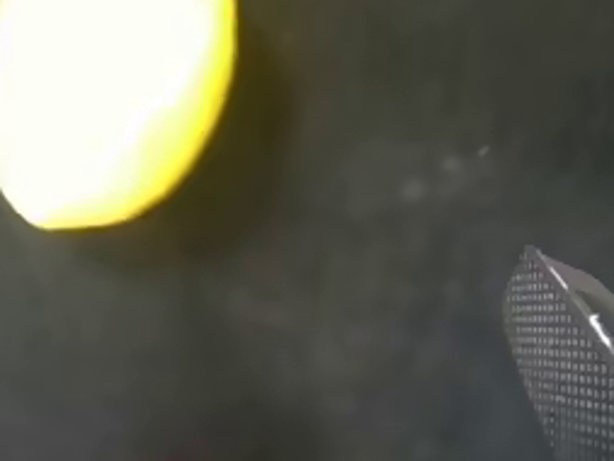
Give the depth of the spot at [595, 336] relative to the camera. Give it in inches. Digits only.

4.4

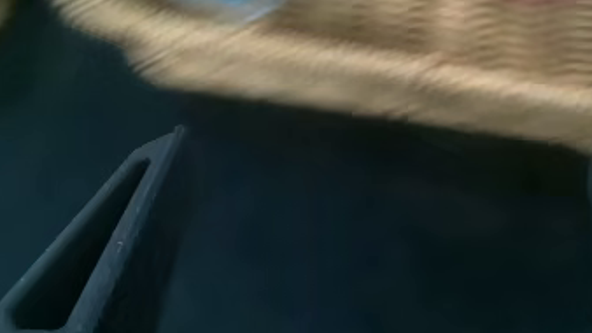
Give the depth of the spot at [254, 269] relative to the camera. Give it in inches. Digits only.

9.9

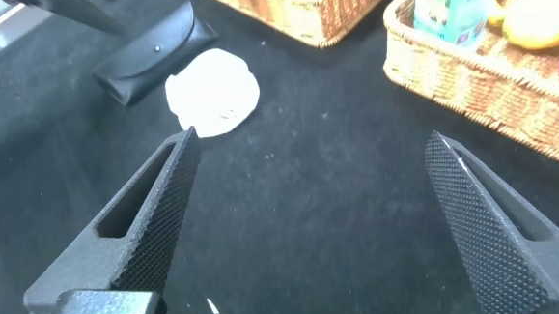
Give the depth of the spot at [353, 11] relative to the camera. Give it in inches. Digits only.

14.7

